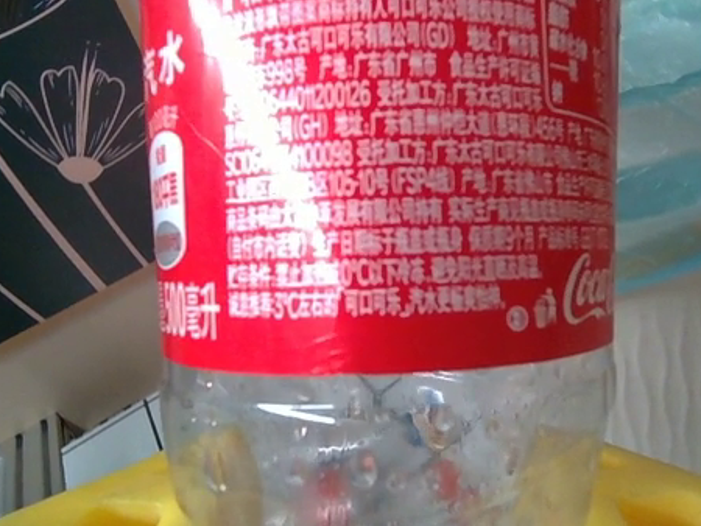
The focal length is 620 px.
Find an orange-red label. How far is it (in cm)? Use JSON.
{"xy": [380, 38], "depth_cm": 5.5}
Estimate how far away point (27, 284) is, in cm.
67.0
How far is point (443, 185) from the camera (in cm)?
5.5
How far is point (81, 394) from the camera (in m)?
0.74
